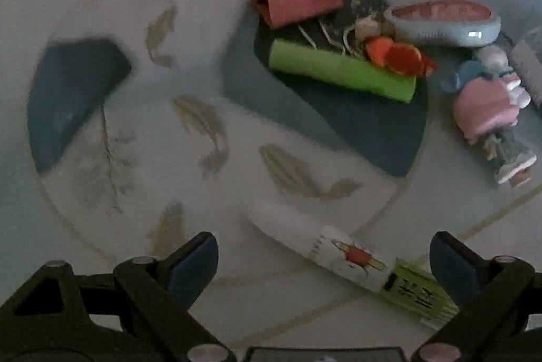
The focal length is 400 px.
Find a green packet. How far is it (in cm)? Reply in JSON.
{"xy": [341, 69], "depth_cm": 20.0}
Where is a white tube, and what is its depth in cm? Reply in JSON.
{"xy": [328, 251], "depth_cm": 16.6}
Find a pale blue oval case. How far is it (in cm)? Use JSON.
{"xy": [444, 28], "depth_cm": 21.4}
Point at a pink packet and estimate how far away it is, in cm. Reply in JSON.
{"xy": [302, 1], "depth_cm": 21.8}
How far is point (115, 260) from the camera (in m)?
0.152
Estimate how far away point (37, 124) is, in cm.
17.5
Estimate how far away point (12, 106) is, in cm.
17.7
